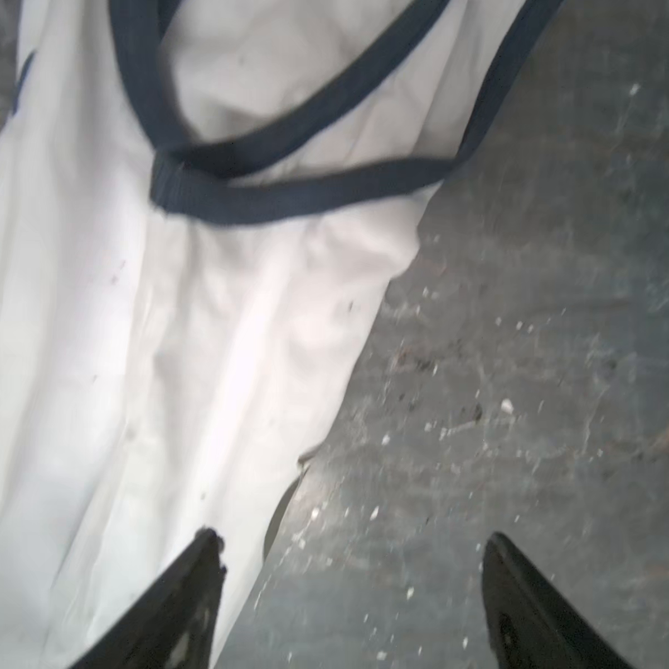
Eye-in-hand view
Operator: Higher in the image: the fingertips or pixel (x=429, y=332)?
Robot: pixel (x=429, y=332)
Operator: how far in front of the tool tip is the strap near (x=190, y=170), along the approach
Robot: 12 centimetres
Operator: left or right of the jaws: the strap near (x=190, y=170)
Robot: left
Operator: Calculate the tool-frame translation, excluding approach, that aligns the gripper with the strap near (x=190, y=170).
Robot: left 7 centimetres and up 7 centimetres
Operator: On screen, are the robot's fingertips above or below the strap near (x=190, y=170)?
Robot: below
